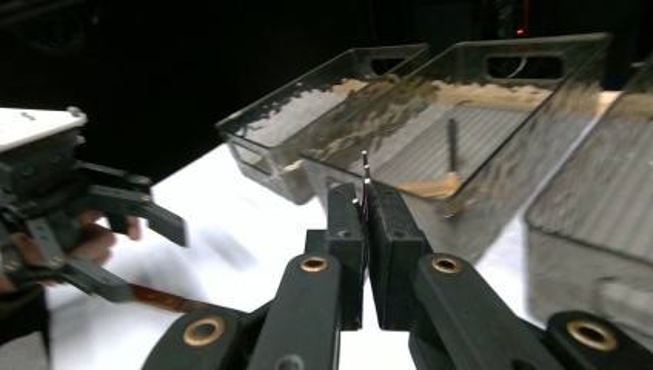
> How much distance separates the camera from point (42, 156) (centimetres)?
Around 23.8cm.
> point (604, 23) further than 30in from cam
yes
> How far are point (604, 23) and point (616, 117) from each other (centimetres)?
Best guess: 144.9cm.
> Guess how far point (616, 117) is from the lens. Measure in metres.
Somewhere near 0.229m.
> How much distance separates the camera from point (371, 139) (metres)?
The camera is 0.356m from point (371, 139).
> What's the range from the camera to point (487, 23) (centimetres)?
Looks like 148.3cm.
